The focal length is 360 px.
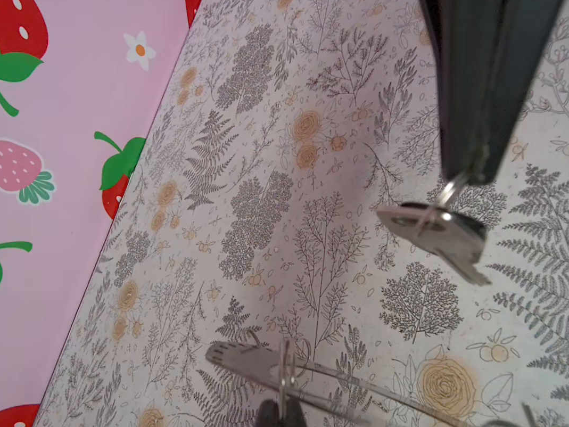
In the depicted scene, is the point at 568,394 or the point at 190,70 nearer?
the point at 568,394

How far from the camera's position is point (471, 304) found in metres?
0.27

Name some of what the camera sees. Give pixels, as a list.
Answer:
- keyring (367,395)
- black-rimmed key (433,227)

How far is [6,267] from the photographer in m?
0.51

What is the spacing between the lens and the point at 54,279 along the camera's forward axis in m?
0.56

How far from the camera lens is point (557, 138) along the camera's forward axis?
0.28 metres

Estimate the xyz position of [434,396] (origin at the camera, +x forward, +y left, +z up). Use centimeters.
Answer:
(26.2, -11.0, -12.6)

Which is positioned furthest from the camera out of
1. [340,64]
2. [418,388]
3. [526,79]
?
[340,64]

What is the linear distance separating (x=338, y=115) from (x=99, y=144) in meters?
0.42

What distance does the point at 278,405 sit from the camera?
0.09 meters

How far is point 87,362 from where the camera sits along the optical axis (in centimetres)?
49.5

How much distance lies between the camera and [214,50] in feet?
2.02

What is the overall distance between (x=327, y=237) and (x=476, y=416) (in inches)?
7.06

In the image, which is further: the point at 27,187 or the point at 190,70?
the point at 190,70

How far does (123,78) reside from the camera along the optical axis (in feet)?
2.07

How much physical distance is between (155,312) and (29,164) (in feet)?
0.96

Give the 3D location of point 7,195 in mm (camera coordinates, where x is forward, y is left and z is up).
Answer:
(507, 397, 25)

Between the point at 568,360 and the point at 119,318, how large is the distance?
1.605 ft
